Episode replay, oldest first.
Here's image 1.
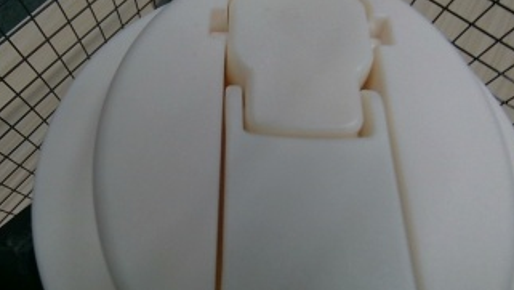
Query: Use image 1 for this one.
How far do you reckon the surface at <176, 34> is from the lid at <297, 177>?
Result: 3.7 cm.
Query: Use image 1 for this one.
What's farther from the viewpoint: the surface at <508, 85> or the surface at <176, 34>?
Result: The surface at <508, 85>.
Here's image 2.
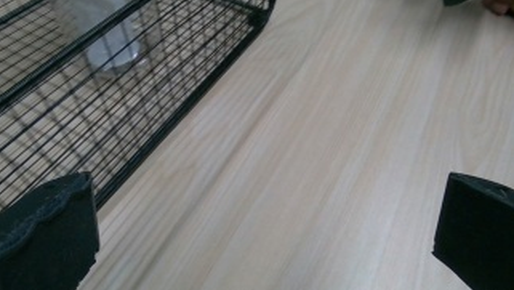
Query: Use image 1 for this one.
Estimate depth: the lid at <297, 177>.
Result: 5.4 cm.
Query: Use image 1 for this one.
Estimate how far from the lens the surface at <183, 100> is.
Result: 6.1 cm.
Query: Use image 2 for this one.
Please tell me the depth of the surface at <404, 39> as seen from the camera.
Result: 34.9 cm.
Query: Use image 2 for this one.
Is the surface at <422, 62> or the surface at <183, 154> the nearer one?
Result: The surface at <183, 154>.
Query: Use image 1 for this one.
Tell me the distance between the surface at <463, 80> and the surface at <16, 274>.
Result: 8.8 cm.
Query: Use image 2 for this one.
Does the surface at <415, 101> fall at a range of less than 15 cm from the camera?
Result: No.
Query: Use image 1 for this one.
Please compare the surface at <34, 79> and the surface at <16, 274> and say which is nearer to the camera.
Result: The surface at <16, 274>.
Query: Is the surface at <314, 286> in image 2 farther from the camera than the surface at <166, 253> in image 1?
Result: Yes.
